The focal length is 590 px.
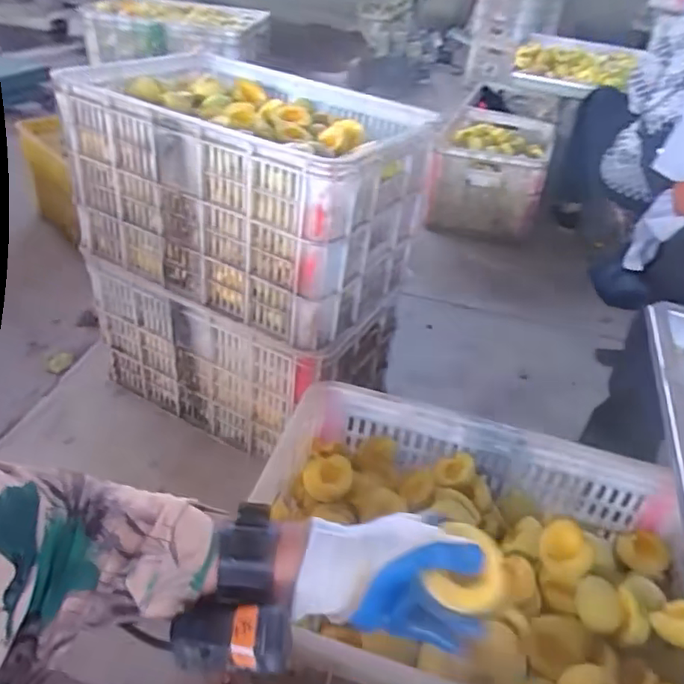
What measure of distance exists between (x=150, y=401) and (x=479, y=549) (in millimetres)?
870

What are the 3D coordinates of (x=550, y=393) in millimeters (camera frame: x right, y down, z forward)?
(491, 120, 1385)

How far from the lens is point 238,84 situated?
40.26 inches

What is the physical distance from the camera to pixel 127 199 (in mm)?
897

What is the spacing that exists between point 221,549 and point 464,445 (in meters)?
0.506

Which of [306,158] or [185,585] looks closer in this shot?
[185,585]

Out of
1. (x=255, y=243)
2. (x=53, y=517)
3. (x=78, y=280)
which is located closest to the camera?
(x=53, y=517)

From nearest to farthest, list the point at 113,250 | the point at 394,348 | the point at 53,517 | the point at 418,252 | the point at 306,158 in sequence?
the point at 53,517
the point at 306,158
the point at 113,250
the point at 394,348
the point at 418,252

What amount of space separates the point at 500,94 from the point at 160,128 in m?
2.022

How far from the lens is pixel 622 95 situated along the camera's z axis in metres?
1.903

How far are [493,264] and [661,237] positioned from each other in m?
0.739

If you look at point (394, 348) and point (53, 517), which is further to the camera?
point (394, 348)

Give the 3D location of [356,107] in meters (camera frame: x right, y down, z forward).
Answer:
(0.024, -0.388, 0.973)

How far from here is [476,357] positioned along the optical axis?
1451 millimetres

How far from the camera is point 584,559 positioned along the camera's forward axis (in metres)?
0.669

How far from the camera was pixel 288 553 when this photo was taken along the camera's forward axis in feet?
1.283

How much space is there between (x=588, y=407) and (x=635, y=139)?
0.755 meters

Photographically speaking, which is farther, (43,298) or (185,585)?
(43,298)

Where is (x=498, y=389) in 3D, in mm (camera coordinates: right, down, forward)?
(371, 112, 1395)

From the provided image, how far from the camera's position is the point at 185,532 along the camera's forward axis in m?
0.374

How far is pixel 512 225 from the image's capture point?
5.751 feet

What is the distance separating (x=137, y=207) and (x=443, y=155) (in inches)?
44.11

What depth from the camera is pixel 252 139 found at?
28.51 inches
